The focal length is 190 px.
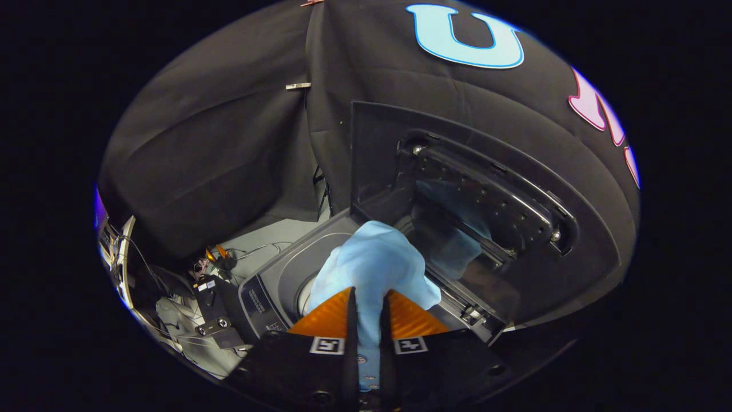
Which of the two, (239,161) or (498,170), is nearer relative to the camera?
(498,170)

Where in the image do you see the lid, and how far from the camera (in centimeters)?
(457, 194), 14.8 centimeters

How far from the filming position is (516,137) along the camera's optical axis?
282mm

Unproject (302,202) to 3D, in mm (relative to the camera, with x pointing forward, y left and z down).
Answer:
(1085, 411, -75)

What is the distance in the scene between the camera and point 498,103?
261 mm

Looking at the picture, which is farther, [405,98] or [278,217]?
[278,217]

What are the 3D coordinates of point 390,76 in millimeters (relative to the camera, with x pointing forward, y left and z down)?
(402, -59, -460)

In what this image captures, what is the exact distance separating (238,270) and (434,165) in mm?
1186

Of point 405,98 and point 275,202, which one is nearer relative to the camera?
point 405,98

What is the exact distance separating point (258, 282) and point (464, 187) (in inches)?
12.09

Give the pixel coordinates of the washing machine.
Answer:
[274, 274]

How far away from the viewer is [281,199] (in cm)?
101.3

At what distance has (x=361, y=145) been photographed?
0.721ft

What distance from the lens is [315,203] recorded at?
1.08m

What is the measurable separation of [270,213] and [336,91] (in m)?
0.86

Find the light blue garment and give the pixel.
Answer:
(375, 266)

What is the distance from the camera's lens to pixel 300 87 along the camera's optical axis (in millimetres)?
582

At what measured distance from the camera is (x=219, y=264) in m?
0.81

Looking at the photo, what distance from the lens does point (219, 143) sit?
55.4cm

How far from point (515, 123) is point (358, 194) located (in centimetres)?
38.1
